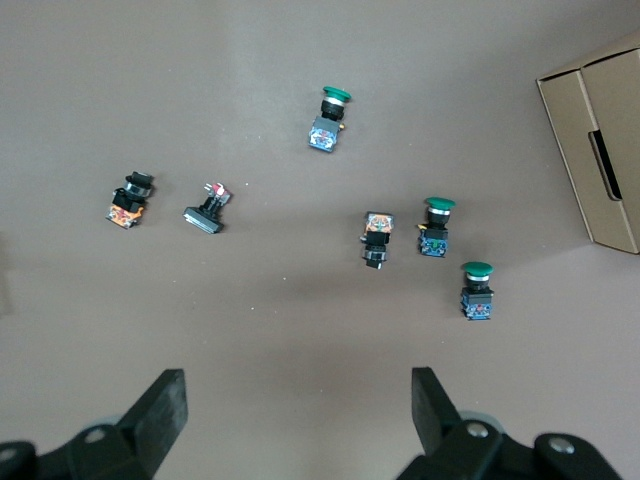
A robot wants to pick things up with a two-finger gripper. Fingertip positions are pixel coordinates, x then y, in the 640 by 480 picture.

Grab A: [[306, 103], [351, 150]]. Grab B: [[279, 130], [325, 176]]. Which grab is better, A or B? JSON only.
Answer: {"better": "A", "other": "misses"}

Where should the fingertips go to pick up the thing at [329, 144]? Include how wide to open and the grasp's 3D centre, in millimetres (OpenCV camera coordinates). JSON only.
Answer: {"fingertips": [[309, 114], [350, 128]], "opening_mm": 58, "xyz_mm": [10, -160, 513]}

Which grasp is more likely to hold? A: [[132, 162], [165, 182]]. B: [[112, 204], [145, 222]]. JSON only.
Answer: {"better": "B", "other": "slips"}

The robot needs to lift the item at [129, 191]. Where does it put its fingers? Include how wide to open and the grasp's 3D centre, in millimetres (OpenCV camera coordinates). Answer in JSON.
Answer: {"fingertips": [[131, 230], [142, 169]], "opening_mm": 90, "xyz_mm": [-260, -58, 540]}

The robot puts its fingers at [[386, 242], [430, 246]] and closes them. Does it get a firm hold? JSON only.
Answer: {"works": false, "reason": "finger_hits_object"}

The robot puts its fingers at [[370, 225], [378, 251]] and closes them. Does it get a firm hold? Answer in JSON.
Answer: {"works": false, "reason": "too_narrow"}

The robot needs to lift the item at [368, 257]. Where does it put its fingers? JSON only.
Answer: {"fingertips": [[352, 234], [393, 241]]}

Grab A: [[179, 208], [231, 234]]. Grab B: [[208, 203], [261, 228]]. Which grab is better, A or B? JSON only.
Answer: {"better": "A", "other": "finger_hits_object"}

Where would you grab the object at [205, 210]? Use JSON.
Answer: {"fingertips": [[202, 178], [228, 235]]}

